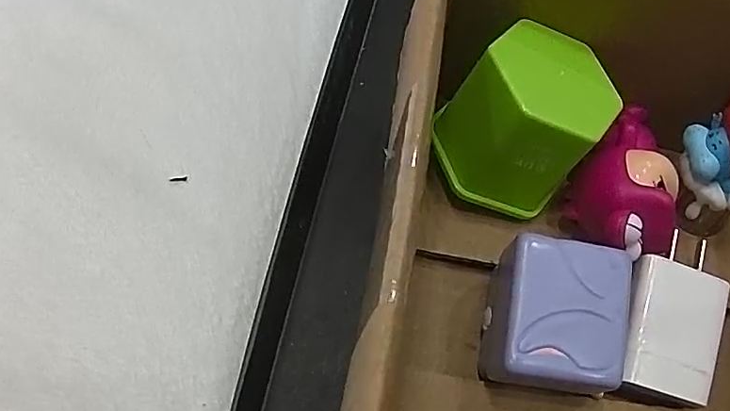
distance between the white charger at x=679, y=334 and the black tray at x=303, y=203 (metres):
0.139
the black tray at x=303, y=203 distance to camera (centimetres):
25.1
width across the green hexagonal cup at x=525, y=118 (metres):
0.046
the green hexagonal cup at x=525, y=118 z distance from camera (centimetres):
20.6
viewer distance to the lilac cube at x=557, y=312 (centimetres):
20.1
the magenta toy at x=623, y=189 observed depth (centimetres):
22.1
